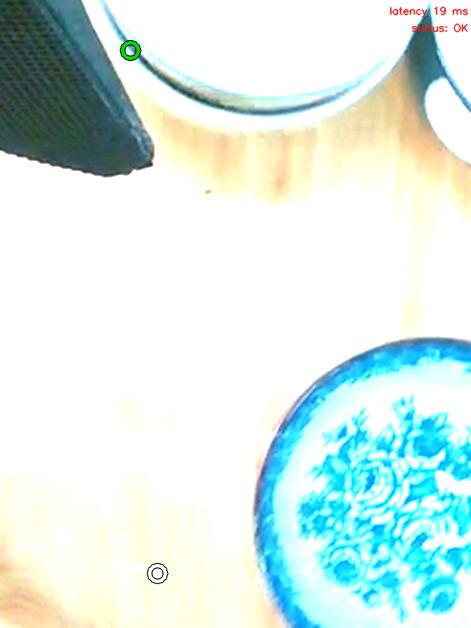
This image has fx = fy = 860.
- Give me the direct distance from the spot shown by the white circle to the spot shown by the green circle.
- I'd say 19.2 cm.
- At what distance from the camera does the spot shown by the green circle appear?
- Looks like 29.0 cm.
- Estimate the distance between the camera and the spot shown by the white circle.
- Depth: 33.3 cm.
